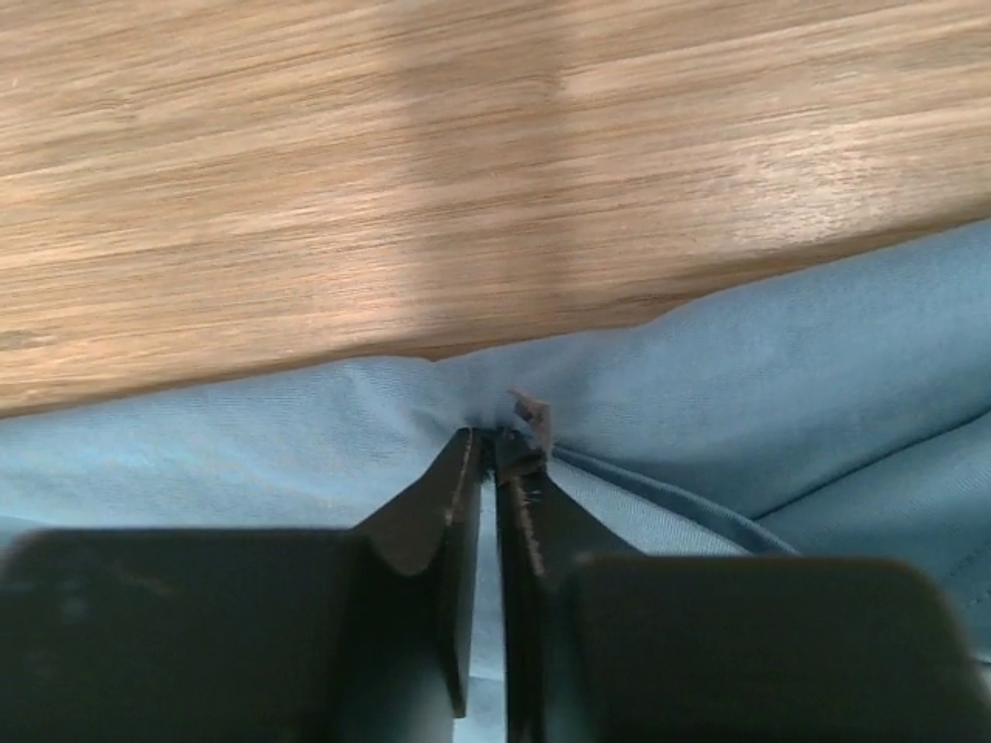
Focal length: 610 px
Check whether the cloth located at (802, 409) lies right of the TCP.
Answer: Yes
